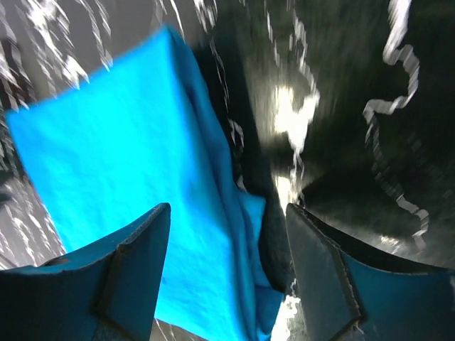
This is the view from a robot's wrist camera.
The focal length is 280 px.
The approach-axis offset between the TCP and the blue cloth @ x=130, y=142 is 1.8in.
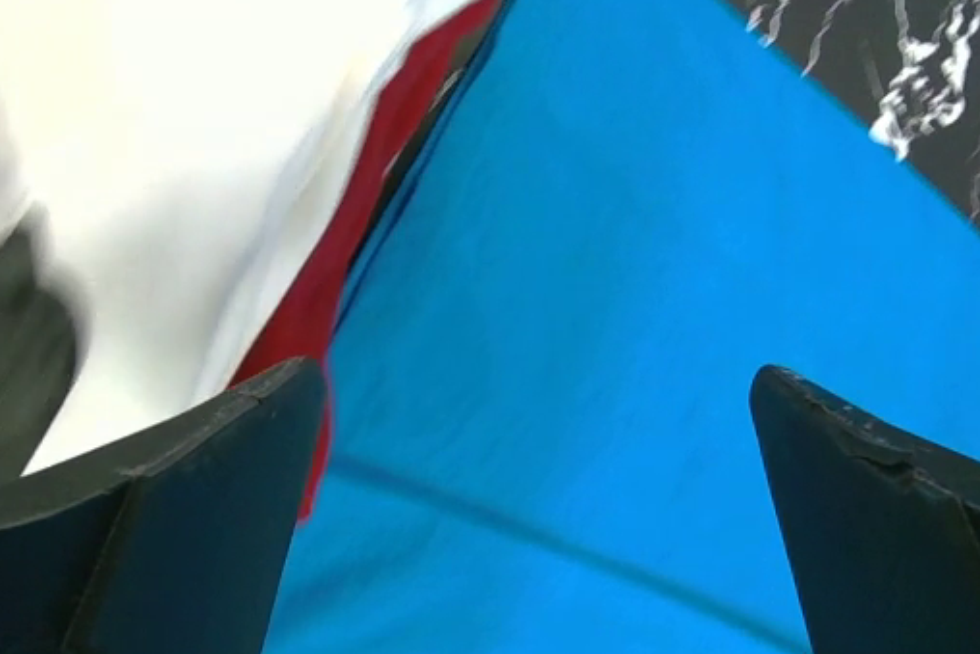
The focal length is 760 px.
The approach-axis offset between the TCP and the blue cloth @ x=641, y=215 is 5.9in.
